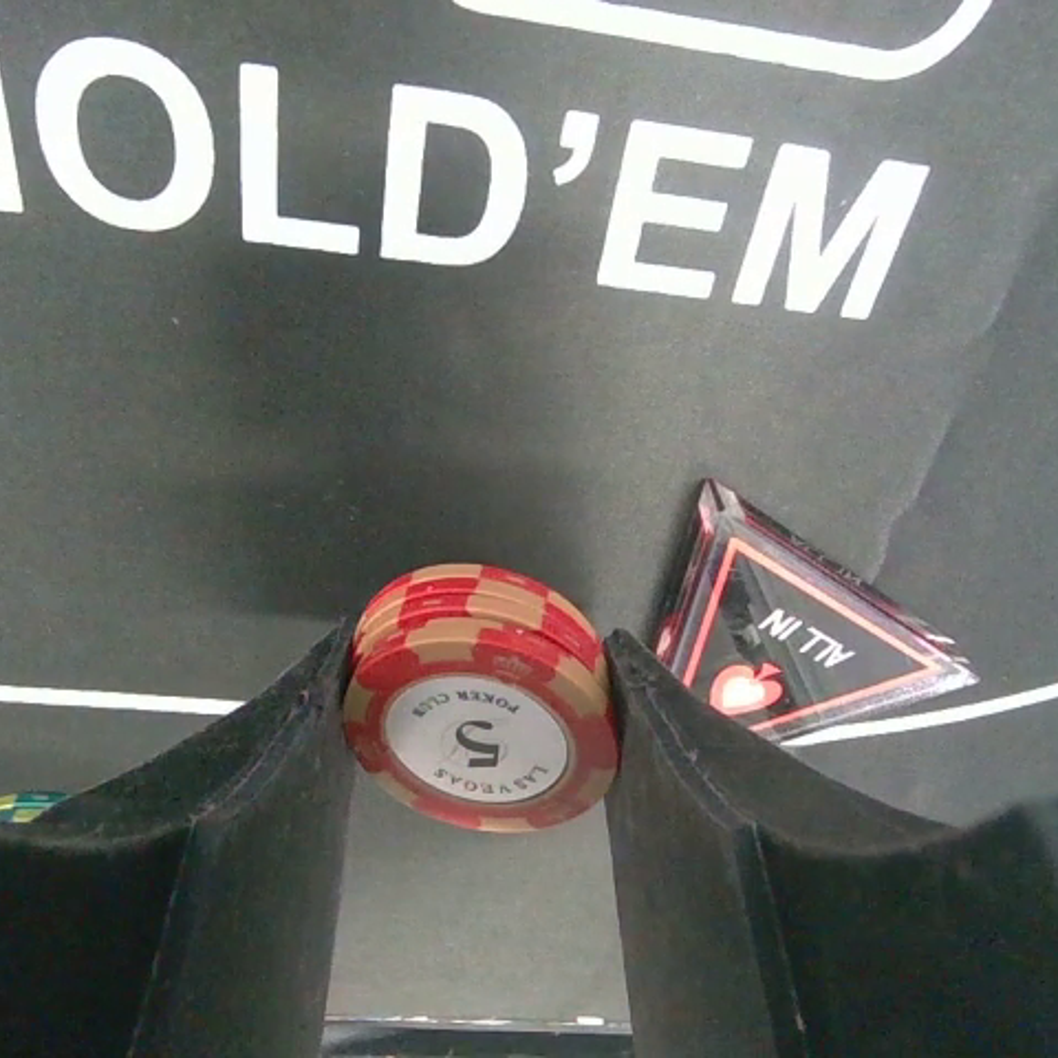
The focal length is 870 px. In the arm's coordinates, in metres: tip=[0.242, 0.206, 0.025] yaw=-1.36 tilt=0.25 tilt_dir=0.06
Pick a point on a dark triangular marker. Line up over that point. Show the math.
Dark triangular marker: at (794, 649)
Going straight down, the gripper lands at: (482, 652)
Gap right in the image ≈ 0.058 m
Gap up in the image ≈ -0.006 m
Image right, in the arm's axes = (cos(yaw), sin(yaw)) = (cos(-1.36), sin(-1.36)) = (0.209, -0.978)
Image up, in the arm's axes = (-sin(yaw), cos(yaw)) = (0.978, 0.209)
Move = gap right × image right + gap up × image up = 0.058 × (0.209, -0.978) + (-0.006) × (0.978, 0.209) = (0.006, -0.058) m
Goal = tip + move = (0.242, 0.206) + (0.006, -0.058) = (0.248, 0.148) m
Length of the move = √(0.006² + (-0.058)²) = 0.058 m
Lined up before the move (within 0.02 m)? 0.058 ≥ 0.02, so no
